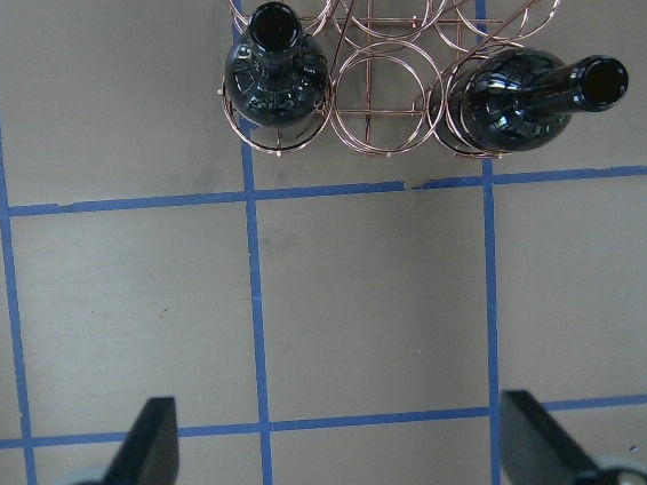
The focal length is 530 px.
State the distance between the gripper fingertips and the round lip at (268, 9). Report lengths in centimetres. 19.3 cm
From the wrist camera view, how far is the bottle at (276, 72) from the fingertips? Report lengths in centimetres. 20.8 cm
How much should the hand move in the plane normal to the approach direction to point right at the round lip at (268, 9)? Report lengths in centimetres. 2.6 cm to the left; 14.9 cm up
